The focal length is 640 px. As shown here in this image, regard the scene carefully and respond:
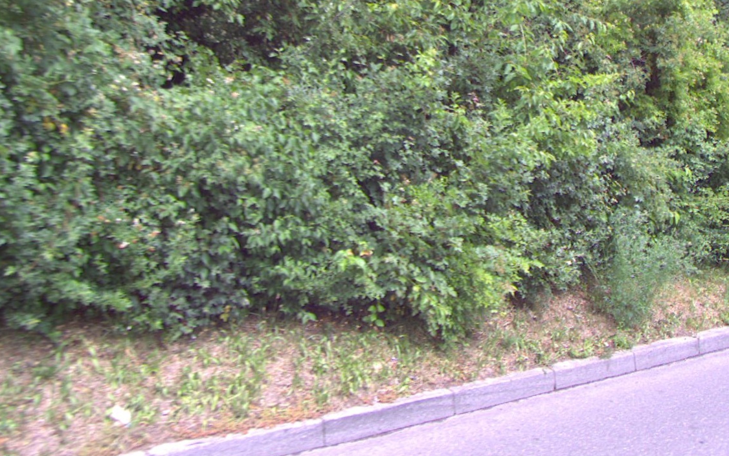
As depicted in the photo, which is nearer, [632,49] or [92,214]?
[92,214]

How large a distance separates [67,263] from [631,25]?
5920mm

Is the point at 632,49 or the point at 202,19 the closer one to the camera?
the point at 202,19

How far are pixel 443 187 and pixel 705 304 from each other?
359cm

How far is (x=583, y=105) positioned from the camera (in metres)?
5.69

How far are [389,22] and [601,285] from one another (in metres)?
3.00

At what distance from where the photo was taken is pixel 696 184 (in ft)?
23.9

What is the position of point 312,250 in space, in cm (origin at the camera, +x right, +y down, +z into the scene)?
(-36, 15, 442)

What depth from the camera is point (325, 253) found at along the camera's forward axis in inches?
176

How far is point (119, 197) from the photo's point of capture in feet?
12.5

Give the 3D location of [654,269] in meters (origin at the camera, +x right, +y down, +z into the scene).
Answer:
(2.58, 0.34, 5.77)

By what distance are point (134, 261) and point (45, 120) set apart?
0.91m

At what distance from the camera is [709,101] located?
7177 millimetres

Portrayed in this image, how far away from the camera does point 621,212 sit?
5942mm

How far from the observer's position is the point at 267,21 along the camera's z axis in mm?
5266

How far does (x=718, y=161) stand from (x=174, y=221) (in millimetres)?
6527

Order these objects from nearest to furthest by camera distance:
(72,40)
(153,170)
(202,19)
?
(72,40)
(153,170)
(202,19)

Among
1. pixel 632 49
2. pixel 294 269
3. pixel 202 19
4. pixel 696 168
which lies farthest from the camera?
pixel 696 168

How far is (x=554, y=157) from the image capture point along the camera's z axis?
5.51m

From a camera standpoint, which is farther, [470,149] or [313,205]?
[470,149]

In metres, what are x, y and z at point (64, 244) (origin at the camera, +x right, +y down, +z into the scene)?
(-1.57, 0.08, 3.31)

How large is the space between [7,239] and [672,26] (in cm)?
625

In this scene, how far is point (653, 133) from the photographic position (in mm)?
7138
